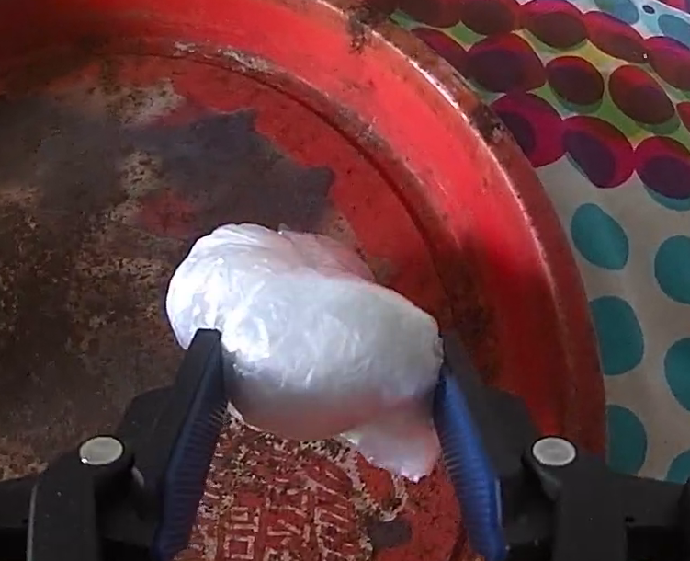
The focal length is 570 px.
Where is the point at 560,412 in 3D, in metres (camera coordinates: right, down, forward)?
(0.048, 0.031, 0.118)

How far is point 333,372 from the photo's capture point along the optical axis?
105mm

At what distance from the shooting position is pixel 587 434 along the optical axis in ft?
0.367

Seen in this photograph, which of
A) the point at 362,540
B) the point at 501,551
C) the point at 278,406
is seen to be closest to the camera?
the point at 501,551

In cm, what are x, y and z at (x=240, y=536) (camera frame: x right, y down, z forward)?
(-2.7, 6.9, 13.8)

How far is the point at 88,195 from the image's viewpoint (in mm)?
180

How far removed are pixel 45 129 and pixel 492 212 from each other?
0.167 meters

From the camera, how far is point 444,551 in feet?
0.445

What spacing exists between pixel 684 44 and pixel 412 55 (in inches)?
6.19

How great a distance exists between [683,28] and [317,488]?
25.2 centimetres

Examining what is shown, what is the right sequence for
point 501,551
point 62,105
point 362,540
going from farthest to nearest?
1. point 62,105
2. point 362,540
3. point 501,551

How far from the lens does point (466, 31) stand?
0.683 ft

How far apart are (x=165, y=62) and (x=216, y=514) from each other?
166 mm

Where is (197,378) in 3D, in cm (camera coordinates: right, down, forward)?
(-2.5, 1.8, 9.6)

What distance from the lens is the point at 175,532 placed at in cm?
7.1

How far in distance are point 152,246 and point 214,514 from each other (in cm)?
8.5

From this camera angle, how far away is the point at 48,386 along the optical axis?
15.3 centimetres

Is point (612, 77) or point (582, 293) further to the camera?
point (612, 77)

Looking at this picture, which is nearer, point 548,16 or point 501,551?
point 501,551

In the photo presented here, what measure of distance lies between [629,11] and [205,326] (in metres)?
0.236

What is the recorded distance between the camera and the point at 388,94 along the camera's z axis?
0.169 meters

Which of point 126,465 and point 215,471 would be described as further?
point 215,471

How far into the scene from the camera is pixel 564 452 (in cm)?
7.8
